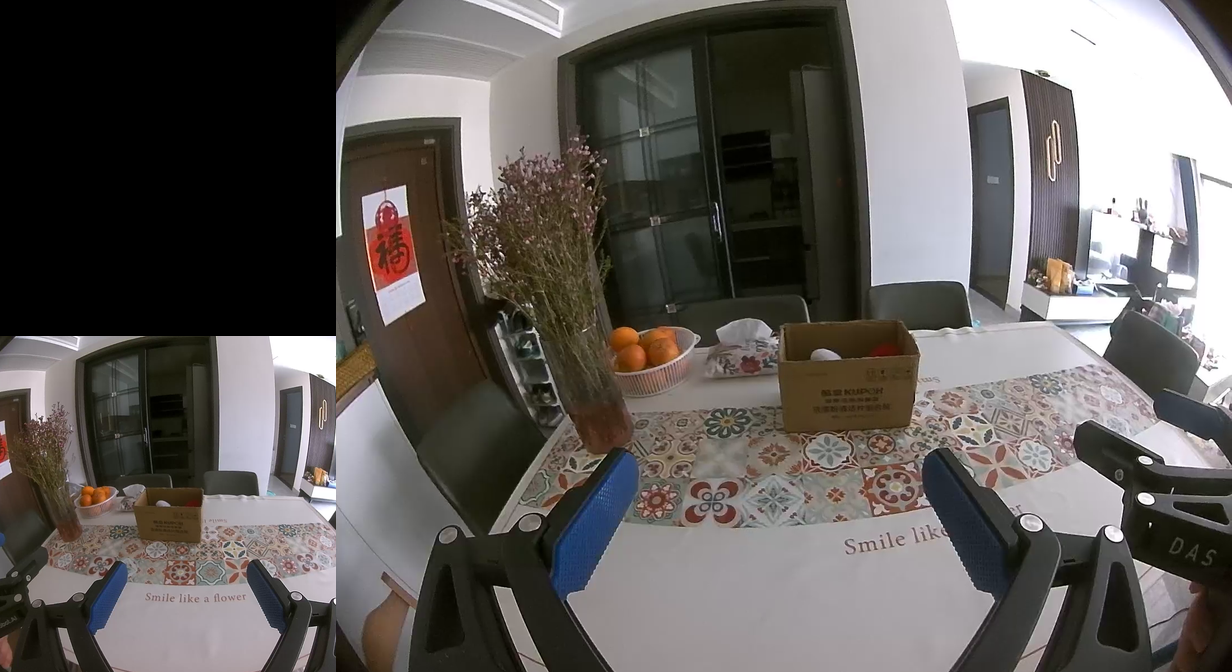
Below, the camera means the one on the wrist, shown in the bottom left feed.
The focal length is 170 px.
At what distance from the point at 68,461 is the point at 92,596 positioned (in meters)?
2.237

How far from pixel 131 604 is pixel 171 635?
14.1 cm

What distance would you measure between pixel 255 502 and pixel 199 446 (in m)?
1.192

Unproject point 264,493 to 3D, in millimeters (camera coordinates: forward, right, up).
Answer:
(1708, 1112, 146)

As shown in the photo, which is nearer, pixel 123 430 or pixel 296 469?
pixel 123 430

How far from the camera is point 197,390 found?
4.898ft

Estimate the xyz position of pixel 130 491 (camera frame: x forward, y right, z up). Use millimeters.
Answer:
(841, -192, 63)

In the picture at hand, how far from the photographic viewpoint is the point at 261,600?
7.7cm

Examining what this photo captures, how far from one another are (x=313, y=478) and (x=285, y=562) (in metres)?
2.522

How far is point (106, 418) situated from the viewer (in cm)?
165.5

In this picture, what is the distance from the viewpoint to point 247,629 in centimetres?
27.7

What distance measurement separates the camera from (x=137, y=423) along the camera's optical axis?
5.429ft

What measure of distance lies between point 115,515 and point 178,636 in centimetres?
64.6

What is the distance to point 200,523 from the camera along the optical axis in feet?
1.765

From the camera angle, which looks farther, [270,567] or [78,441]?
[78,441]

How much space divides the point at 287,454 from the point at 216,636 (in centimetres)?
406.8

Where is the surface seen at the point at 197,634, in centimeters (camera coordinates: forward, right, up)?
(29.4, 6.0, -30.2)

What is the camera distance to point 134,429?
1.691 metres

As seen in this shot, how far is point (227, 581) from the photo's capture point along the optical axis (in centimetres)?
41.9

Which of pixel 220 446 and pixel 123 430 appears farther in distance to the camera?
pixel 123 430

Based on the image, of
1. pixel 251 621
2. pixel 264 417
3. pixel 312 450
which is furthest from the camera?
pixel 312 450

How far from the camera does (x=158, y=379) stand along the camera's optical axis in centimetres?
152.5

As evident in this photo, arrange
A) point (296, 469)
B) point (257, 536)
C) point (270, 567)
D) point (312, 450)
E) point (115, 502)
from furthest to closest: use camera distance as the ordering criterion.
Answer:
point (296, 469), point (312, 450), point (115, 502), point (257, 536), point (270, 567)
